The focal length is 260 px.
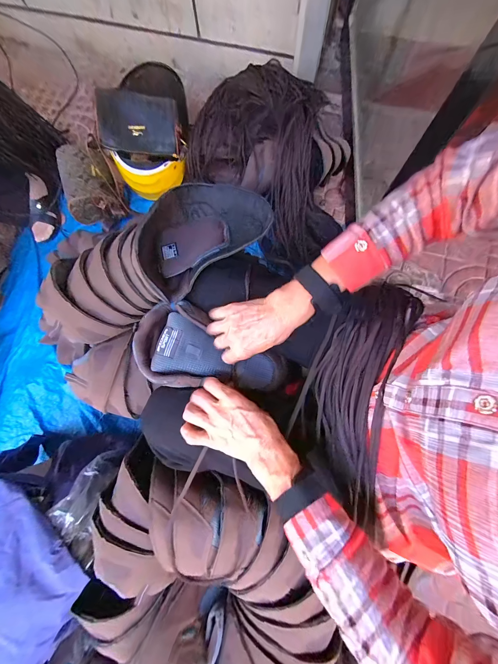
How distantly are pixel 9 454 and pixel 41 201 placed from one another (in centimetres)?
77.4

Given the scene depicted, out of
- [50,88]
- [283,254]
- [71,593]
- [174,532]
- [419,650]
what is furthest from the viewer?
[50,88]

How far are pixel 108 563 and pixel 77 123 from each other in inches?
52.44

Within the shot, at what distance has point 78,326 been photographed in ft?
1.397

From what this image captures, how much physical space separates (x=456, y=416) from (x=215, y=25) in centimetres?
127.8

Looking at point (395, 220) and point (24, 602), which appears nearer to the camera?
point (395, 220)

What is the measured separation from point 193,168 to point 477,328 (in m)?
0.888

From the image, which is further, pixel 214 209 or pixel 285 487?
pixel 214 209

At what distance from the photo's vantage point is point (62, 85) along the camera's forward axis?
1.011 meters

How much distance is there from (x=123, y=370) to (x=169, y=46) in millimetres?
1176

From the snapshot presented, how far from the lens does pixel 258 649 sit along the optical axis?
1.194 ft

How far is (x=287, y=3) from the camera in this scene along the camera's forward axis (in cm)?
76.3

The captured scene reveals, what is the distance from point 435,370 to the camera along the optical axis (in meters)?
0.208

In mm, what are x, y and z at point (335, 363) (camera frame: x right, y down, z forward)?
(121, 44, 365)

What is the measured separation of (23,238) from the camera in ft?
2.741

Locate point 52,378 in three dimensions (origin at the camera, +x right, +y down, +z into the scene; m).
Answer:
(-0.593, 0.141, 0.786)

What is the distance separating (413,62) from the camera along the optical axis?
0.844 meters

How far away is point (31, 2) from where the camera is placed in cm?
89.8

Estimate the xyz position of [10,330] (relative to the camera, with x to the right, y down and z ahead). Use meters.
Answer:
(-0.754, -0.005, 0.825)

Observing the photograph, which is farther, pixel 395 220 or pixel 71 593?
pixel 71 593

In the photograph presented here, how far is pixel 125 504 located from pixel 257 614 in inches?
9.93

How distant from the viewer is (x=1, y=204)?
791mm

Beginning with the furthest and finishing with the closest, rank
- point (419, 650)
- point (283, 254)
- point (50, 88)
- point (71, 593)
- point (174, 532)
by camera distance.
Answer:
point (50, 88) → point (283, 254) → point (71, 593) → point (174, 532) → point (419, 650)
